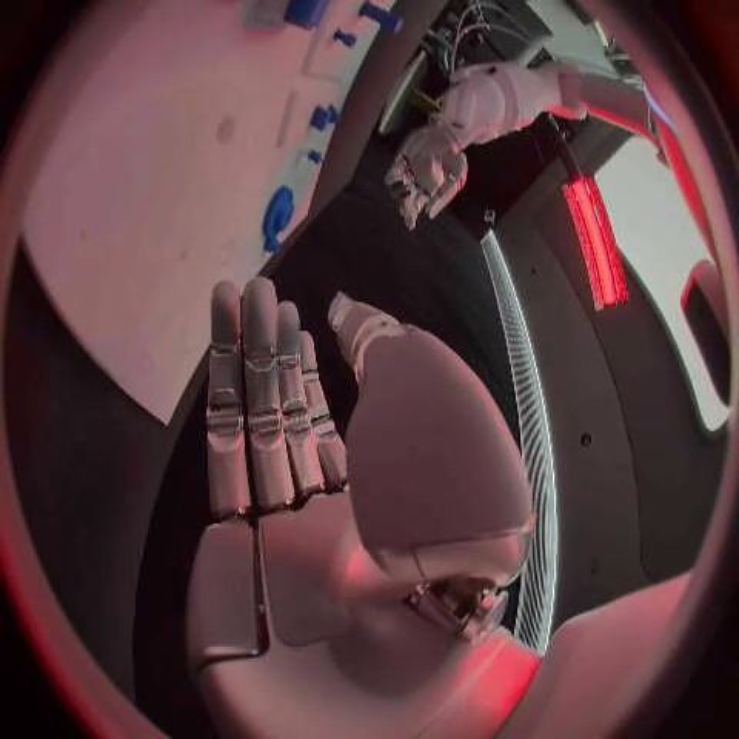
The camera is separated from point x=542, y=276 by 162.8 centimetres.
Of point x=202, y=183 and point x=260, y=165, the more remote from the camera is point x=260, y=165.
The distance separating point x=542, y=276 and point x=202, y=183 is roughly 259.1 centimetres.
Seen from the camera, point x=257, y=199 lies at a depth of 18.0 centimetres.
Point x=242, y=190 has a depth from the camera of 14.6 centimetres.
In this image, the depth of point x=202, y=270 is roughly 14.7 centimetres.
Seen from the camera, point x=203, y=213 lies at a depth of 11.3 centimetres.
